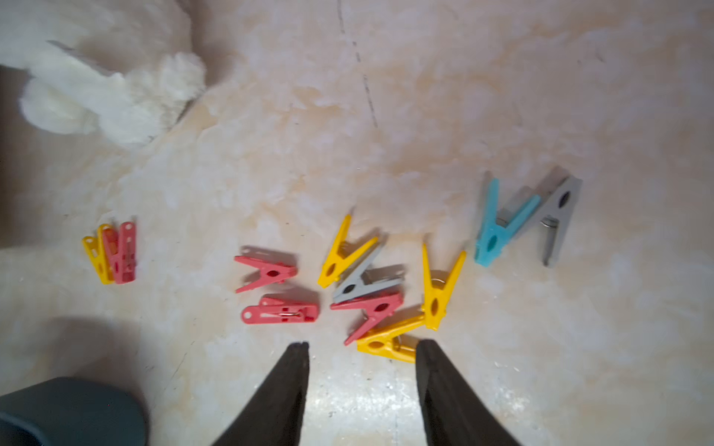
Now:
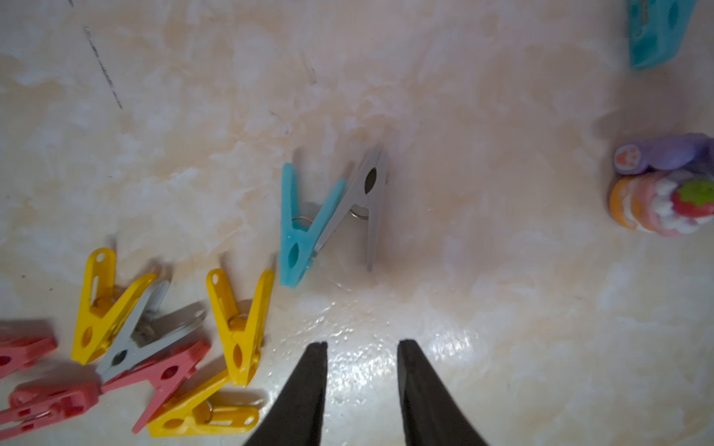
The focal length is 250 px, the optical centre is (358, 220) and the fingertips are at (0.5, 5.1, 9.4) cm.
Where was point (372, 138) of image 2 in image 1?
[562, 169]
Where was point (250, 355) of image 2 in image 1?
[443, 308]
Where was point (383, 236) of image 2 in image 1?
[562, 243]
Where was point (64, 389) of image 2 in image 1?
[301, 303]
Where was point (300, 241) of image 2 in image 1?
[499, 234]
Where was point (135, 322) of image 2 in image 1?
[365, 267]
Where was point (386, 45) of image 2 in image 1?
[582, 105]
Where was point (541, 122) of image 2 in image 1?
out of view
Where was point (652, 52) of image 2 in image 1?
out of view
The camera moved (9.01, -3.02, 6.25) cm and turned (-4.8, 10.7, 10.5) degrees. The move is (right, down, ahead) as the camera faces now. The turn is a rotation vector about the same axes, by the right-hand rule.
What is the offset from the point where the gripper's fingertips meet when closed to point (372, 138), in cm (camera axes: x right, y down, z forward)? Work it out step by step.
Same point in image 1: (562, 169)
Lens distortion: small
Without the rotation = (562, 169) rotated by (4.8, -10.7, -10.5) degrees = (485, 125)
Parallax in x = 485 - 372 = 113 px
Pixels from centre = 485 - 358 = 127 px
Depth = (focal length * move right - pixels from centre * move ahead) / parallax = (250 * 9.01 - 127 * 6.25) / 113 = (2252.5 - 793.75) / 113 = 1458.75 / 113 = 12.9 cm
Right of the camera ≈ 0.7 cm
Down from the camera ≈ -3.9 cm
Offset = (right, down, depth) - fingertips = (0.7, -3.9, 12.9) - (0.5, 5.1, 9.4) = (0.2, -9.0, 3.5) cm
Between the fingers? no
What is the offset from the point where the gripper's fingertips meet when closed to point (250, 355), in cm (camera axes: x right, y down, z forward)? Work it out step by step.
Same point in image 1: (443, 308)
Lens distortion: small
Without the rotation = (443, 308) rotated by (4.8, -10.7, -10.5) degrees = (404, 270)
Parallax in x = 404 - 250 = 154 px
Pixels from centre = 404 - 358 = 46 px
Depth = (focal length * move right - pixels from centre * move ahead) / parallax = (250 * 9.01 - 46 * 6.25) / 154 = (2252.5 - 287.5) / 154 = 1965 / 154 = 12.8 cm
Right of the camera ≈ -5.5 cm
Down from the camera ≈ 6.5 cm
Offset = (right, down, depth) - fingertips = (-5.5, 6.5, 12.8) - (0.5, 5.1, 9.4) = (-6.0, 1.4, 3.4) cm
Between the fingers? no
